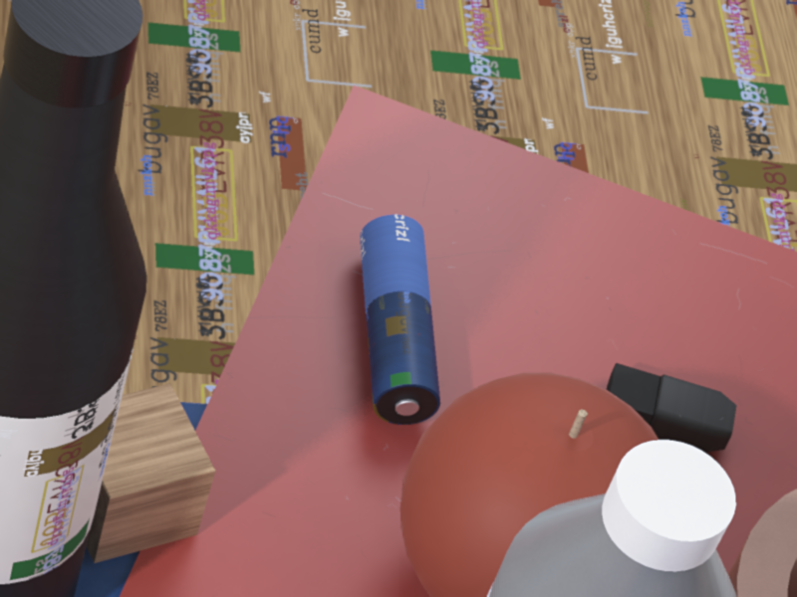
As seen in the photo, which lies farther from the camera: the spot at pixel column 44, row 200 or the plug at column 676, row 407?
the plug at column 676, row 407
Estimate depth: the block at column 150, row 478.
806 millimetres
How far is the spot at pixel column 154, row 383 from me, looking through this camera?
1694 millimetres
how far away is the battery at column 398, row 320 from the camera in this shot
882 millimetres
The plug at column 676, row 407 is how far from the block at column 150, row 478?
183 millimetres
